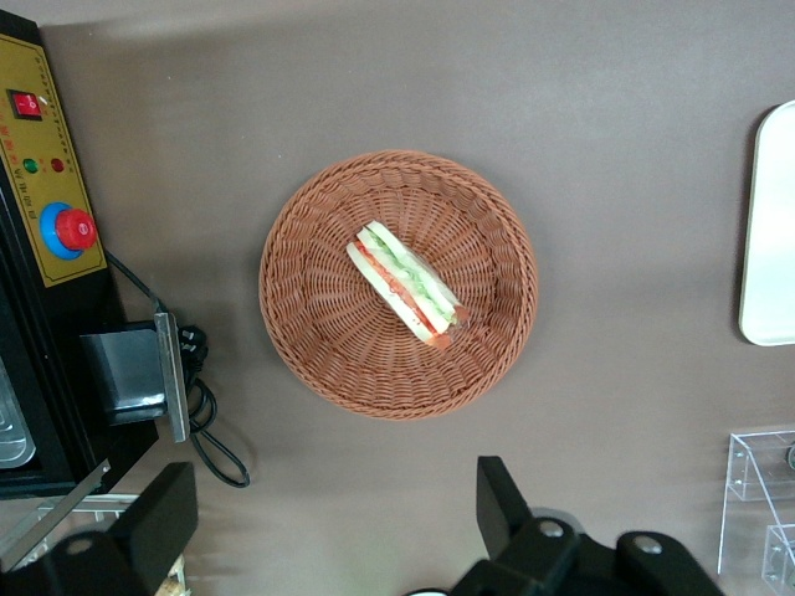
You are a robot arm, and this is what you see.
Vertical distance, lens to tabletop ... 21 inches
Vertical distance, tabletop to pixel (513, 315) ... 2 inches
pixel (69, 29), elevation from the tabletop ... 0 inches
